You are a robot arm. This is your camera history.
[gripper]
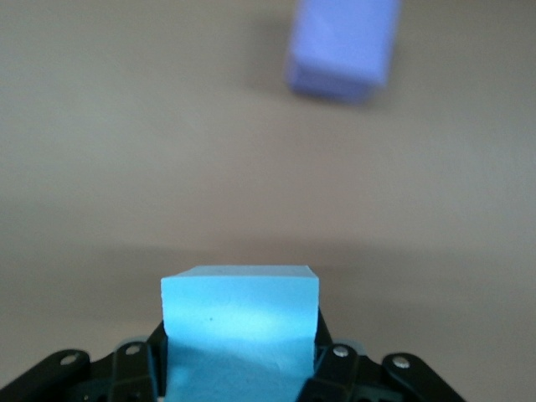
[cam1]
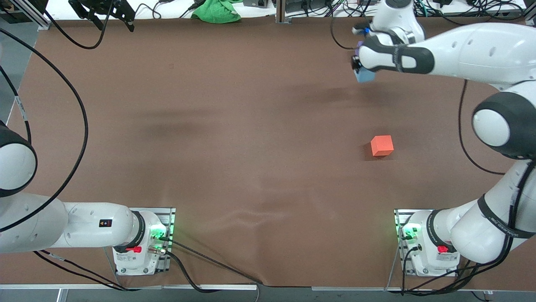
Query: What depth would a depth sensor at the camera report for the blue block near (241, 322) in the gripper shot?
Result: 12.0 centimeters.
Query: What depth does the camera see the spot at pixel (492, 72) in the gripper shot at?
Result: 28.1 centimeters.
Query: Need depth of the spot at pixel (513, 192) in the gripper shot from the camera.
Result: 28.8 centimeters.
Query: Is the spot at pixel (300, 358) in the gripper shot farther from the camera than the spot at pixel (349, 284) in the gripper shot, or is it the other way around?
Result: The spot at pixel (349, 284) in the gripper shot.
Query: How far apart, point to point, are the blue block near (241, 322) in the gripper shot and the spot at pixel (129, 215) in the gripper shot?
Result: 18.4 centimeters.
